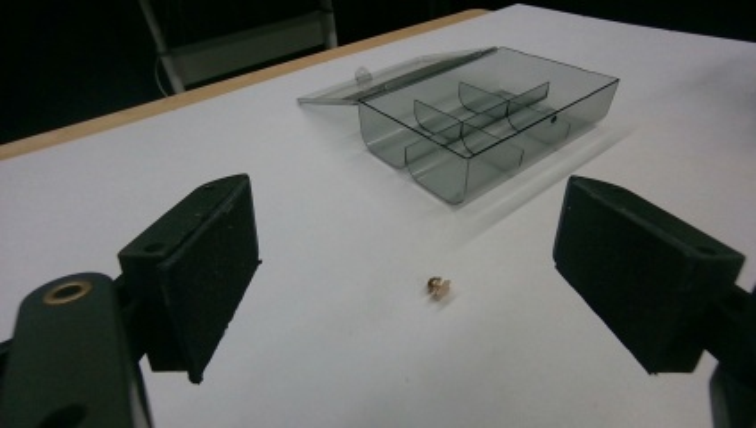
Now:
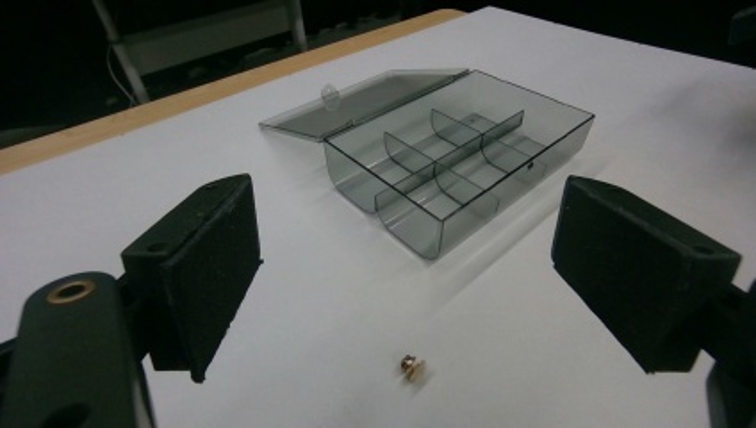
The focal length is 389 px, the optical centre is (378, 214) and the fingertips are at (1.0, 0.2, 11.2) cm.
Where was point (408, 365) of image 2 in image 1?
[434, 285]
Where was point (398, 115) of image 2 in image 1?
[428, 86]
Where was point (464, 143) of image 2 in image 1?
[490, 108]
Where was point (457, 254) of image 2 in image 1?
[481, 201]
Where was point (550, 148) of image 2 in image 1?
[573, 106]
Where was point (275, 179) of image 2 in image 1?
[310, 143]
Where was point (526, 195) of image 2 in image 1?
[550, 156]
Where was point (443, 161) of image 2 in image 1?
[470, 122]
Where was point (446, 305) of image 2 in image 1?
[471, 242]
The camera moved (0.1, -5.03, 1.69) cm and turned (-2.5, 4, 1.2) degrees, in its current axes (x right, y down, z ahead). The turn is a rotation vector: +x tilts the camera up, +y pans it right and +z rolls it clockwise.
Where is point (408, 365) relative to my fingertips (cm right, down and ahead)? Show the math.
In image 1: (434, 285)
Lens distortion: small
Corrected for the turn = (434, 285) rotated by (2.5, -4, -1.2) degrees = (407, 266)
Shift in y = 266 - 365 = -99 px
Pixels from centre = 266 - 214 = 52 px
Depth = (focal length * move down - pixels from centre * move ahead) / shift = (389 * (-5.03) - 52 * 1.69) / (-99) = (-1956.67 - 87.88) / (-99) = -2044.55 / (-99) = 20.7 cm
Right of the camera = (x - centre x) * depth / focal length = (408 - 378) * 20.7 / 389 = 1.6 cm
Down from the camera = (y - centre y) * depth / focal length = (365 - 214) * 20.7 / 389 = 8.0 cm
From the fingertips = (right, down, depth) - fingertips = (1.6, 8.0, 20.7) - (1.0, 0.2, 11.2) = (0.6, 7.8, 9.5) cm
Would closing now pinch that exact spot? no
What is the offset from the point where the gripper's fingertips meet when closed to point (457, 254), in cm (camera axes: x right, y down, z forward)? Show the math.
In image 1: (481, 201)
Lens distortion: small
Corrected for the turn = (481, 201) rotated by (2.5, -4, -1.2) degrees = (452, 182)
Shift in y = 182 - 254 = -72 px
Pixels from centre = 182 - 214 = -32 px
Depth = (focal length * move down - pixels from centre * move ahead) / shift = (389 * (-5.03) - (-32) * 1.69) / (-72) = (-1956.67 - (-54.08)) / (-72) = -1902.59 / (-72) = 26.4 cm
Right of the camera = (x - centre x) * depth / focal length = (457 - 378) * 26.4 / 389 = 5.4 cm
Down from the camera = (y - centre y) * depth / focal length = (254 - 214) * 26.4 / 389 = 2.7 cm
From the fingertips = (right, down, depth) - fingertips = (5.4, 2.7, 26.4) - (1.0, 0.2, 11.2) = (4.4, 2.5, 15.2) cm
Would closing now pinch that exact spot? no
